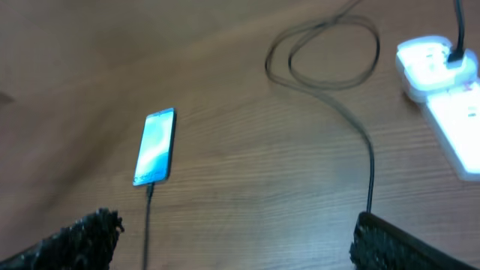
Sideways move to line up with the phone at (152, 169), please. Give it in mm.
Left: 156 millimetres.
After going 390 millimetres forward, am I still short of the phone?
No.
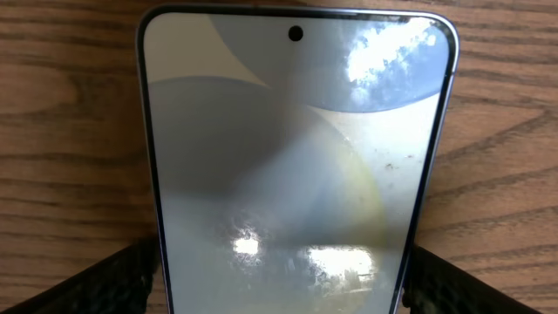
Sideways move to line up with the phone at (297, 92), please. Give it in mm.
Right: 5 millimetres.
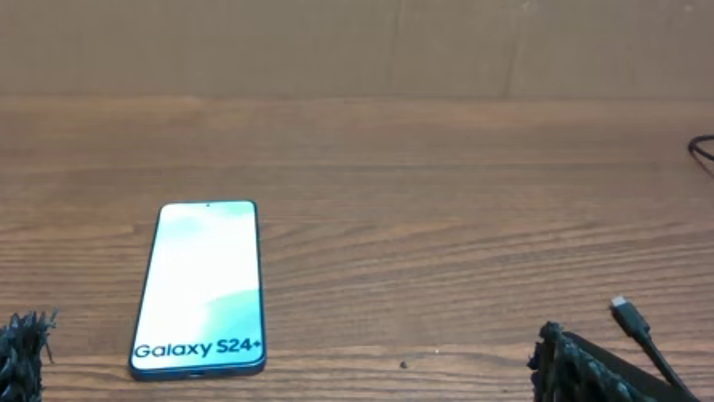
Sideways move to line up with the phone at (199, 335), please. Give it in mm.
Left: 54 millimetres.
